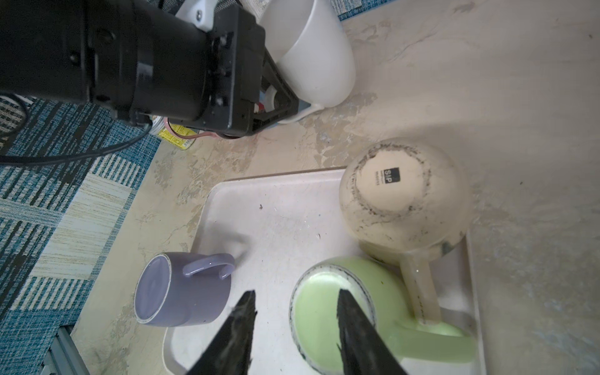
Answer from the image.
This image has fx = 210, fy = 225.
### Camera's-eye view: which sideways move, right or left, would carry the gripper clear of the upturned beige mug seen at (392, 185)?
Left.

### Using the usual image convention with the origin at the top-left corner, which has a smaller row index: the upturned beige mug seen at (392, 185) or the green mug seen at (312, 312)?
The upturned beige mug.

### If the purple mug seen at (182, 288) and the upturned beige mug seen at (392, 185) swapped places, which one would move leftward in the picture, the purple mug seen at (182, 288) or the upturned beige mug seen at (392, 185)?
The upturned beige mug.

### Measuring sideways from the purple mug seen at (182, 288), which edge of the frame, right or left, could a ruler reach only in the longest distance?
Right.

### Would the upturned beige mug seen at (392, 185) have a smaller row number than the purple mug seen at (182, 288) in an image array where row 0 is the top?
Yes.

